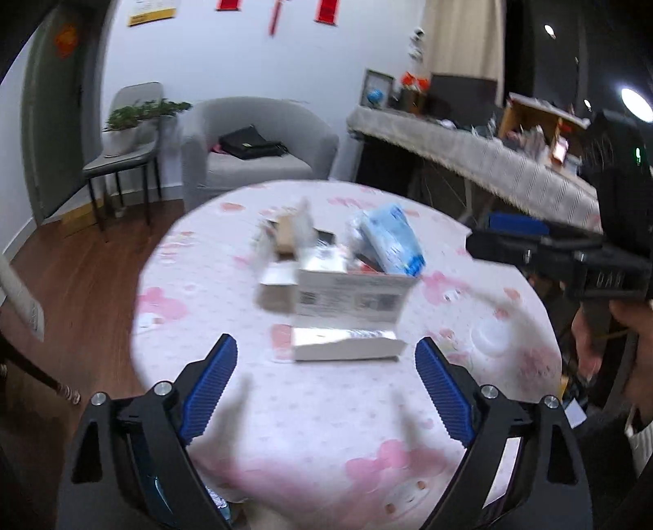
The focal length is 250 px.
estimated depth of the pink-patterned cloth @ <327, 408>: 13.1 cm
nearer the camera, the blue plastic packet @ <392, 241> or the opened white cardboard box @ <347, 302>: the opened white cardboard box
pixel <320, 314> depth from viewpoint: 16.5 cm
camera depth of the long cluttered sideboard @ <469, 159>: 80.4 cm
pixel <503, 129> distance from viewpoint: 81.8 cm
